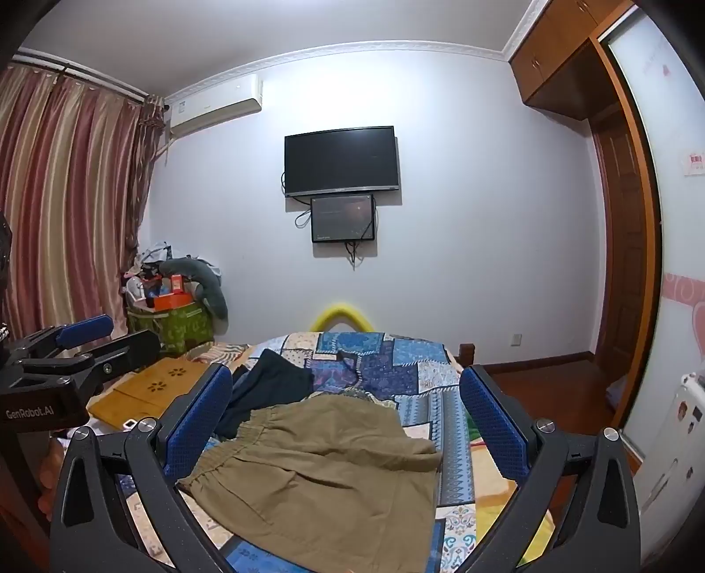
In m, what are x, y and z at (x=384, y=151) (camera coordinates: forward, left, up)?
(1.521, -0.244, 0.873)

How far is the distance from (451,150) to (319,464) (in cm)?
181.8

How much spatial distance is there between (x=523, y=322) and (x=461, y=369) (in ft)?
4.129

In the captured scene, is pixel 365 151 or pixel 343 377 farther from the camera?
pixel 365 151

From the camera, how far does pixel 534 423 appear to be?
2.59 inches

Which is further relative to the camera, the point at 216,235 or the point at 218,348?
the point at 216,235

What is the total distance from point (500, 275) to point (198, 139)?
2.508 m

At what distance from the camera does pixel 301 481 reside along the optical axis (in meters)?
0.316

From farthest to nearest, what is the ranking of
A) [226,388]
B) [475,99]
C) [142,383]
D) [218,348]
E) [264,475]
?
[475,99] > [218,348] > [142,383] > [264,475] > [226,388]

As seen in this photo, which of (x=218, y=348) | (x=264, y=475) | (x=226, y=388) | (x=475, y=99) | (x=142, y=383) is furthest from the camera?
(x=475, y=99)

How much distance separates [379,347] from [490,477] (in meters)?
0.660

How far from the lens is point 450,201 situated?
158.2 centimetres

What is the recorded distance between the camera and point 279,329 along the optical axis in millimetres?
1876

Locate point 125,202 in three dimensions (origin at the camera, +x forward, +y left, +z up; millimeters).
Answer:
(1547, 1732, 708)

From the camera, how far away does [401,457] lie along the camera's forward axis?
400mm

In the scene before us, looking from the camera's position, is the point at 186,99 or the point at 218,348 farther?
the point at 186,99

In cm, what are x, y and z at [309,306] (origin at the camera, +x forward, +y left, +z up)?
(181.9, 23.5, -9.3)

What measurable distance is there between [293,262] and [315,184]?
0.528 meters

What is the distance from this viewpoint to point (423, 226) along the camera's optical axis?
1635mm

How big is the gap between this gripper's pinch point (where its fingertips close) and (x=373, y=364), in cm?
79.5

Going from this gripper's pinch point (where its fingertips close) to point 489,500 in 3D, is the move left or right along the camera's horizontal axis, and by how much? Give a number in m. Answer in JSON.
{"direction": "right", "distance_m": 0.217}

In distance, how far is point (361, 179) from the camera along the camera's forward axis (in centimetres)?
156.6

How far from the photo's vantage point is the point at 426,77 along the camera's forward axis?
1429 millimetres

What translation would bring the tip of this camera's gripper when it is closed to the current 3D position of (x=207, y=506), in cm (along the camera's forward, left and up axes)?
(10.7, 17.9, -23.9)

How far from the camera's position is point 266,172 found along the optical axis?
170.4 cm

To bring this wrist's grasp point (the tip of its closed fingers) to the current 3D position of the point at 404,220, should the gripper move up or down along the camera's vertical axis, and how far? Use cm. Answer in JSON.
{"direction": "up", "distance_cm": 48.8}

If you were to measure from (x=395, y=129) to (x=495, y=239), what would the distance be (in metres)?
0.982
